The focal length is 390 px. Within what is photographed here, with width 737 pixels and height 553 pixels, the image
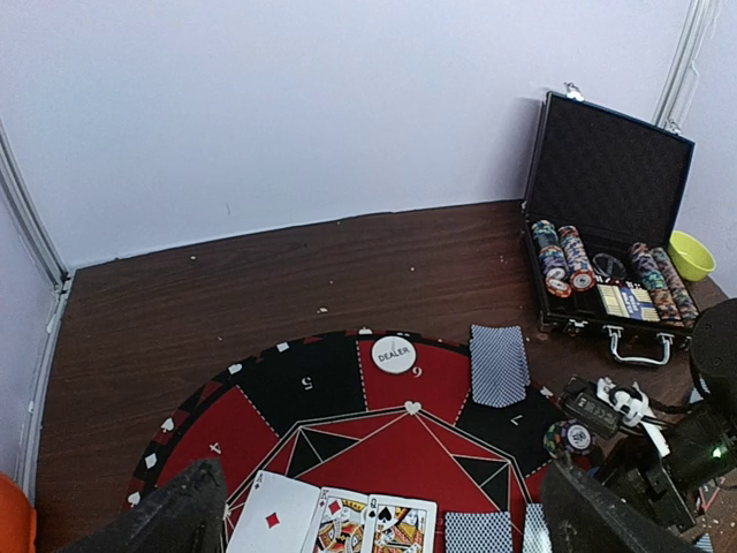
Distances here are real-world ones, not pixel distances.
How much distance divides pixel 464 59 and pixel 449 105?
0.076 m

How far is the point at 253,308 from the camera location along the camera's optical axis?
45.2cm

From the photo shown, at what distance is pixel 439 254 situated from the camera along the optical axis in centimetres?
55.0

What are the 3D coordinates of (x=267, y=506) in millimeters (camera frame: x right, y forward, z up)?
(-95, 285, -185)

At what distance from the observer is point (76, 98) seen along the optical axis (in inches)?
13.44

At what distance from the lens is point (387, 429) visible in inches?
13.95

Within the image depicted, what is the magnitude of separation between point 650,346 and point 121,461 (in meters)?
0.657

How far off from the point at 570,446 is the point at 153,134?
0.601 m

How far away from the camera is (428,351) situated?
1.390 ft

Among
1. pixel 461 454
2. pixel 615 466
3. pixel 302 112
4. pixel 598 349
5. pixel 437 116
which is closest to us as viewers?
pixel 615 466

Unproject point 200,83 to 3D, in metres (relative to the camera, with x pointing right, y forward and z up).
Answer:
(-0.221, 0.400, 0.253)

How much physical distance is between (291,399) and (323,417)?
37mm

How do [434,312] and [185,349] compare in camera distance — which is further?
[434,312]

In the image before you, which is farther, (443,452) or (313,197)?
(313,197)

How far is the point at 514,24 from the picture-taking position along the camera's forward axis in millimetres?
463

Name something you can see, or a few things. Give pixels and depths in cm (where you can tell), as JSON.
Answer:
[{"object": "open black case", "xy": [610, 161], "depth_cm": 53.2}, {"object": "yellow bowl", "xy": [690, 255]}, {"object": "felt mat", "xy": [301, 381], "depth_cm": 38.4}]

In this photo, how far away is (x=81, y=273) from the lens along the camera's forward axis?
464 millimetres

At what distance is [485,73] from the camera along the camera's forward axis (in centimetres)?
50.9
